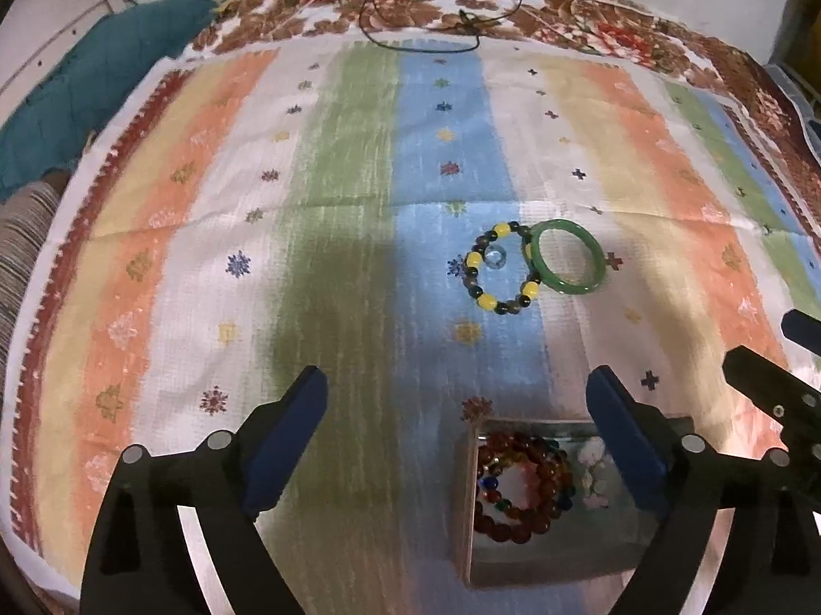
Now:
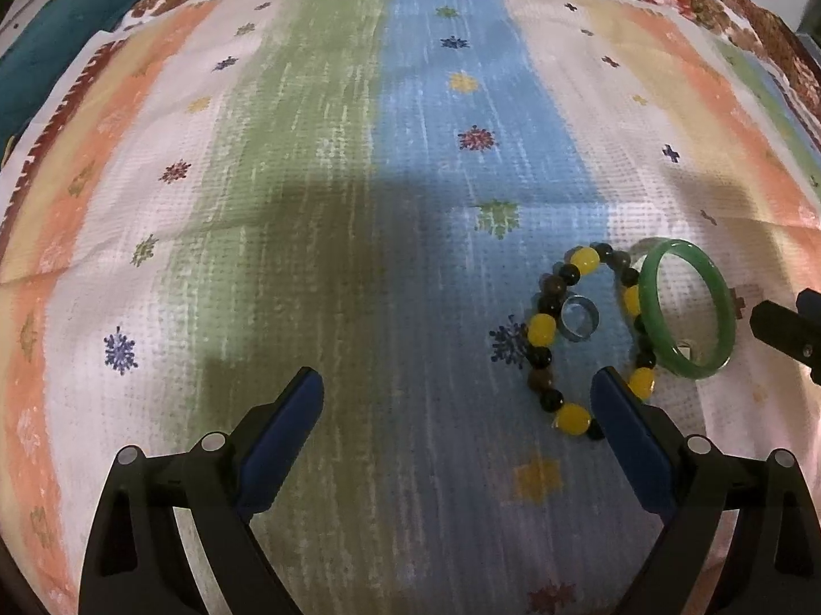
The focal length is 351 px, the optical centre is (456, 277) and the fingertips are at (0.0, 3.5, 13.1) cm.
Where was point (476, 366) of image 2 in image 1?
[438, 276]
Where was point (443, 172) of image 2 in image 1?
[429, 186]
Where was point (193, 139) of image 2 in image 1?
[280, 158]
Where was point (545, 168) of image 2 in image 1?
[487, 183]
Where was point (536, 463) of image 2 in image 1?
[468, 325]
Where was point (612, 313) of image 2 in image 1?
[518, 257]
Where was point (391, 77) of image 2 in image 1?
[403, 130]
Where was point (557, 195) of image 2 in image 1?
[489, 197]
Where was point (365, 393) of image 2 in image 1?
[382, 284]
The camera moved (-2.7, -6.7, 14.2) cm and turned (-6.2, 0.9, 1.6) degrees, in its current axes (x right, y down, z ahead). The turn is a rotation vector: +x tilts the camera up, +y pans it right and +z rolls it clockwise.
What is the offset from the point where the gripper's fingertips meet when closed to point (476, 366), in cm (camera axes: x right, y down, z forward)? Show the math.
In image 1: (438, 276)
Lens distortion: small
Corrected for the turn = (438, 276) rotated by (6.2, -0.9, -1.6) degrees = (432, 238)
Shift in y = 238 - 366 = -128 px
Pixels from centre = 238 - 277 = -39 px
Depth = (focal length · move down - pixels from centre · move ahead) / shift = (351 · (-6.7) - (-39) · 14.2) / (-128) = (-2351.7 - (-553.8)) / (-128) = -1797.9 / (-128) = 14.0 cm
Right of the camera = (x - centre x) · depth / focal length = (476 - 456) · 14.0 / 351 = 0.8 cm
Down from the camera = (y - centre y) · depth / focal length = (366 - 277) · 14.0 / 351 = 3.5 cm
Offset = (right, down, depth) - fingertips = (0.8, 3.5, 14.0) - (0.0, 3.5, 13.1) = (0.8, 0.0, 0.9) cm
Between the fingers? maybe
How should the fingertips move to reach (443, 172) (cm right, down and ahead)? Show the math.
In image 1: (429, 186)
Lens distortion: small
Corrected for the turn = (429, 186) rotated by (6.2, -0.9, -1.6) degrees = (419, 145)
Shift in y = 145 - 172 = -27 px
Pixels from centre = 145 - 277 = -132 px
Depth = (focal length · move down - pixels from centre · move ahead) / shift = (351 · (-6.7) - (-132) · 14.2) / (-27) = (-2351.7 - (-1874.4)) / (-27) = -477.3 / (-27) = 17.7 cm
Right of the camera ≈ -0.7 cm
Down from the camera ≈ -5.5 cm
Offset = (right, down, depth) - fingertips = (-0.7, -5.5, 17.7) - (0.0, 3.5, 13.1) = (-0.7, -9.0, 4.6) cm
Between the fingers? no
